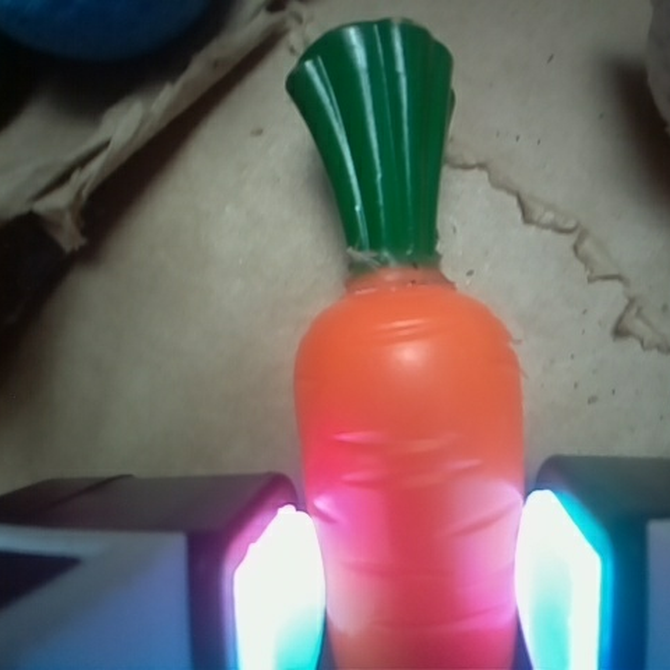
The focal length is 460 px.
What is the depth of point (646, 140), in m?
0.076
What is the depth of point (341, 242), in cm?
7.4
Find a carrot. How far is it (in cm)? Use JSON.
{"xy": [409, 401], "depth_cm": 5.5}
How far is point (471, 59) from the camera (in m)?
0.076
